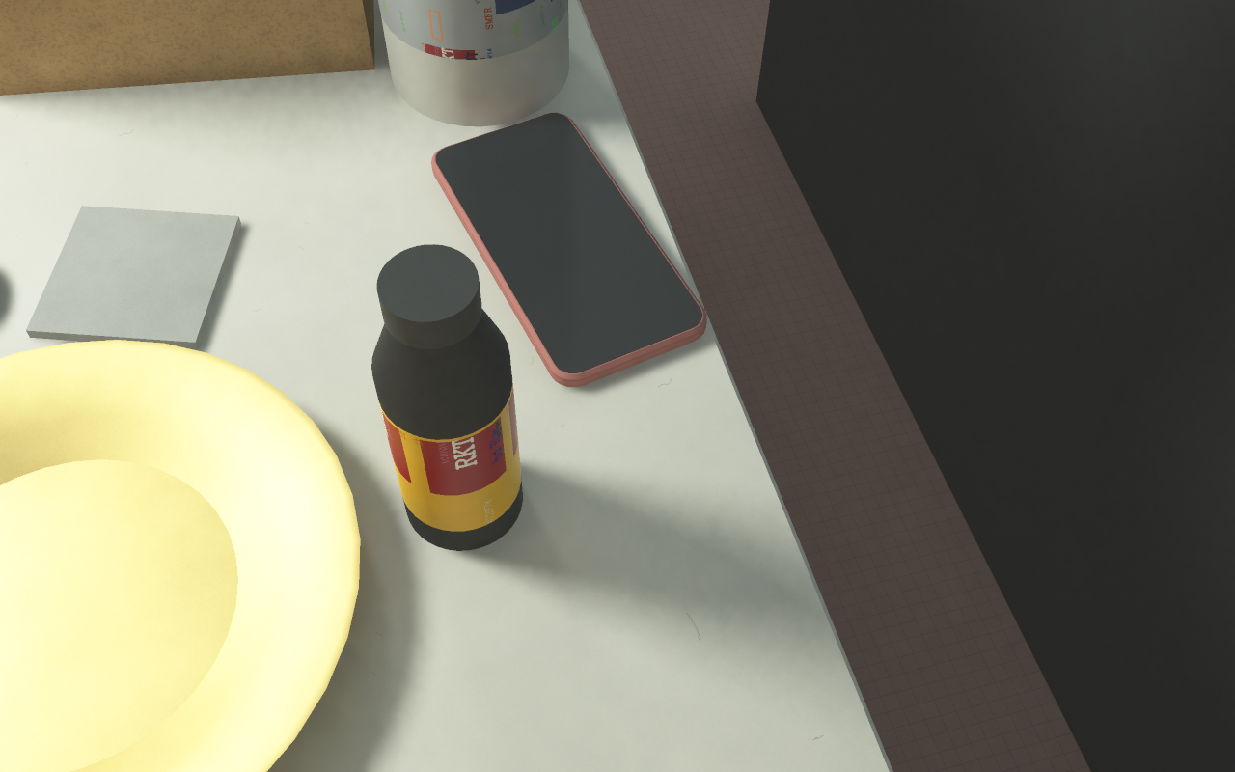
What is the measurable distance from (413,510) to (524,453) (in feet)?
0.182

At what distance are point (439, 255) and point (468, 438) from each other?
0.203 ft

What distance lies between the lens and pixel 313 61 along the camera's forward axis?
598mm

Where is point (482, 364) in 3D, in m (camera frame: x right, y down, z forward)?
(-0.041, -0.007, 0.380)

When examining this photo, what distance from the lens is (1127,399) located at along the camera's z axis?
861 mm

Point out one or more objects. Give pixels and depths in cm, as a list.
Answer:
- phone (567, 249): 52.9 cm

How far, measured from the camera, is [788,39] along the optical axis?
53.08 inches

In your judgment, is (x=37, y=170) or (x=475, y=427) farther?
(x=37, y=170)

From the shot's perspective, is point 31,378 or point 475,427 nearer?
point 475,427

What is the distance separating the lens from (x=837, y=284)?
1331 mm

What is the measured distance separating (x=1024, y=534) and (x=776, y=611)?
2.231 feet

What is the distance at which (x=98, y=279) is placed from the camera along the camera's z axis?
520 millimetres

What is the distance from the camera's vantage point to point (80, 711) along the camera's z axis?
1.351 feet

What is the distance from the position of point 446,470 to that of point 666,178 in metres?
1.053

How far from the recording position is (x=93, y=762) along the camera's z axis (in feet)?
1.318

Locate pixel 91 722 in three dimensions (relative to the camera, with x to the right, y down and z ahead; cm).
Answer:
(-17.5, 11.2, 41.0)

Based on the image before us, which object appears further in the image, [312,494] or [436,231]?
[436,231]

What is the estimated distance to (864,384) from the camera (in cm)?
125.4
